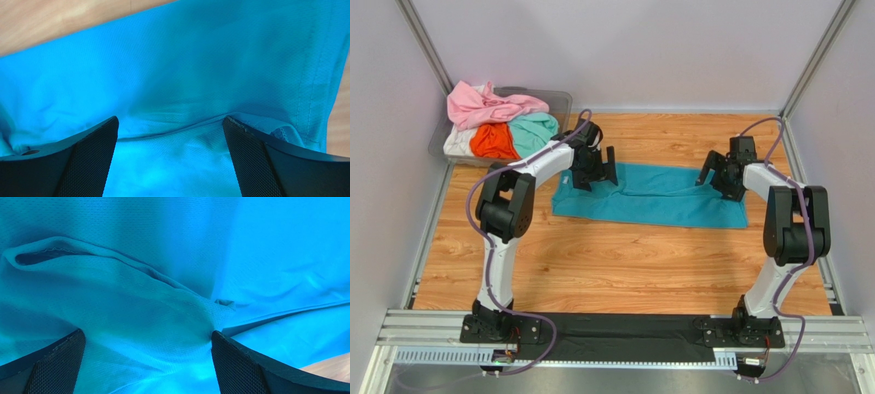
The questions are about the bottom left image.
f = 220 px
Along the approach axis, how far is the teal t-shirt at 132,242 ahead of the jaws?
1.3 inches
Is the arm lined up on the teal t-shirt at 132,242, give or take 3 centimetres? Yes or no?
no
